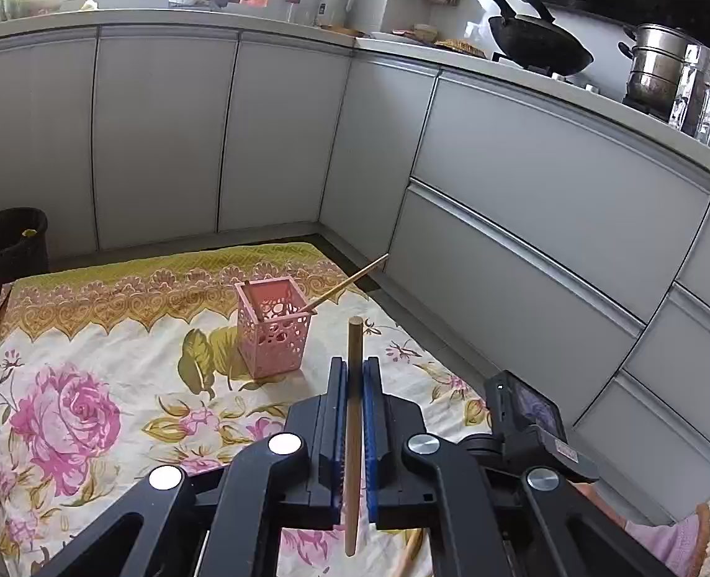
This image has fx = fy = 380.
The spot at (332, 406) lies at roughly 0.094 m from the camera.
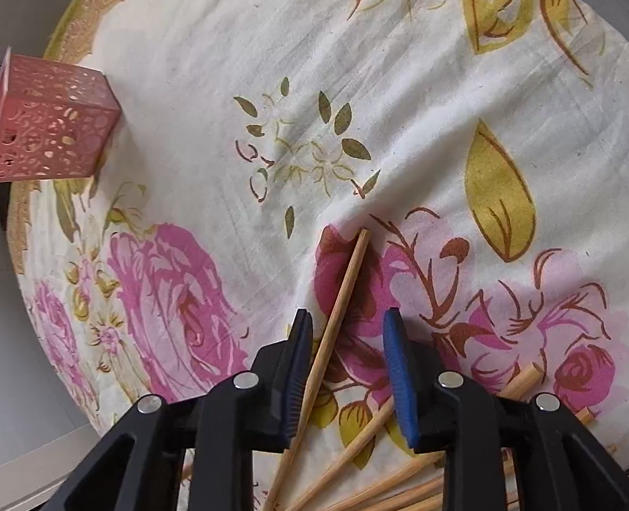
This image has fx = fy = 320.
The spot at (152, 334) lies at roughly 0.207 m from the camera.
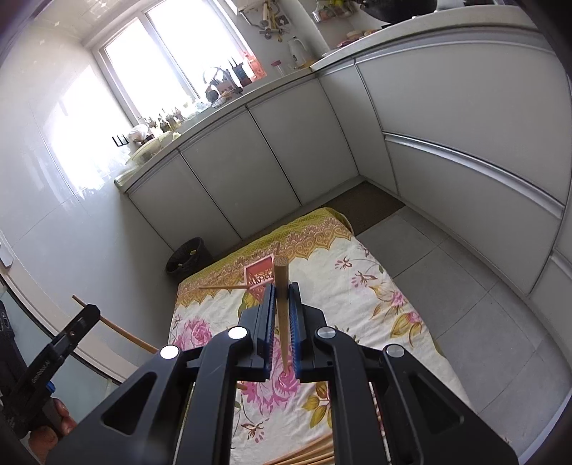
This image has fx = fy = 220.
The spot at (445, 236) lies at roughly 0.731 m from the camera.
